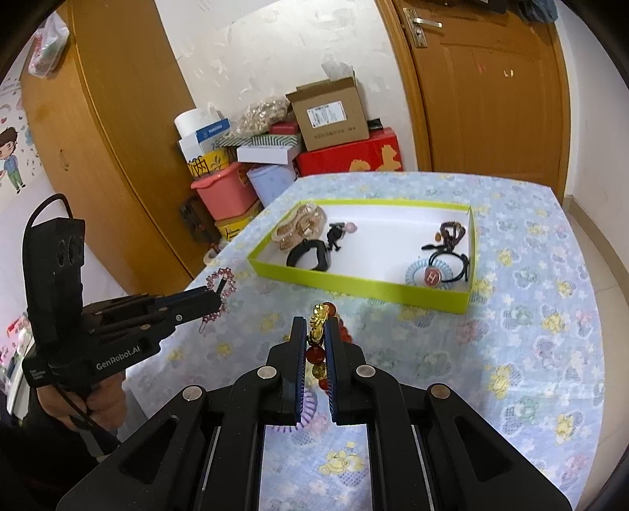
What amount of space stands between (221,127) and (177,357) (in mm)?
993

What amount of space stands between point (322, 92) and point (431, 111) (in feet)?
1.459

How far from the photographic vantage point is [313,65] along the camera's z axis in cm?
73.7

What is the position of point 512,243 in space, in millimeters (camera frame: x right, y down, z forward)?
(257, -26, 233)

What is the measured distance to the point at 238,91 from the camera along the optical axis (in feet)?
2.818

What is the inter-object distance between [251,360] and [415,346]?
166mm

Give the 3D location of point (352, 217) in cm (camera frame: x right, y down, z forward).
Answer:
(6.1, -7.3, 37.5)

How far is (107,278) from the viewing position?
1.124 m

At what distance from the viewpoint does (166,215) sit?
0.808 m

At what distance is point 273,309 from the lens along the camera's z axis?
285 mm

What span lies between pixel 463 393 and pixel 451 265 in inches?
5.78

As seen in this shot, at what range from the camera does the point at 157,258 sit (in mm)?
857

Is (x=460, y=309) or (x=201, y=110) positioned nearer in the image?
(x=460, y=309)

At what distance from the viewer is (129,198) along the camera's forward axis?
664 millimetres

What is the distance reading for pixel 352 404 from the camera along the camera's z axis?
0.201 feet

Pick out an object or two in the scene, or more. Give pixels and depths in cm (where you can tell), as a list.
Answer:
- tray (354, 283): 24.5 cm
- desk (530, 314)

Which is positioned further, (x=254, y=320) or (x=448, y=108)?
(x=448, y=108)

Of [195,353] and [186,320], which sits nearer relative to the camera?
[186,320]
